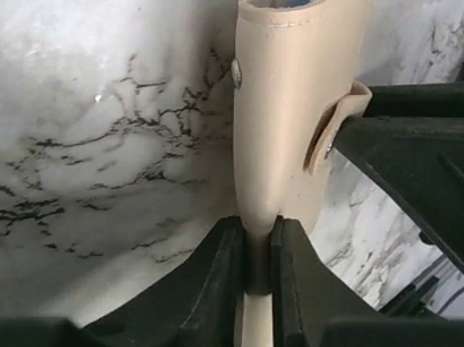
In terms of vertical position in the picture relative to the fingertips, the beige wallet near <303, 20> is further up.
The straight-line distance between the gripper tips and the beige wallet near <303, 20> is 0.065 metres.
